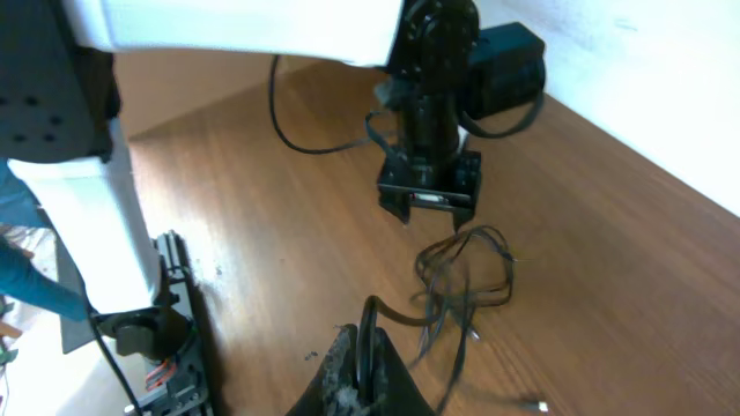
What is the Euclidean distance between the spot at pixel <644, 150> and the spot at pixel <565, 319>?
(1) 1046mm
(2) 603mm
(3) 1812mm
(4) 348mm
4

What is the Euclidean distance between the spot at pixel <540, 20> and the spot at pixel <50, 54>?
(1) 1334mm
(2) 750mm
2

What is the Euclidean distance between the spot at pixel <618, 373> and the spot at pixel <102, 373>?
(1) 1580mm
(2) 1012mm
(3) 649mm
3

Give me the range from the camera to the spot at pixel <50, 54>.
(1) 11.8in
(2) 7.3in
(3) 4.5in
2

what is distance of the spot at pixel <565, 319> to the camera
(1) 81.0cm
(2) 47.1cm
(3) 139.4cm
2

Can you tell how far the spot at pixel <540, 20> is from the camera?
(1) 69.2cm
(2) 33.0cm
1

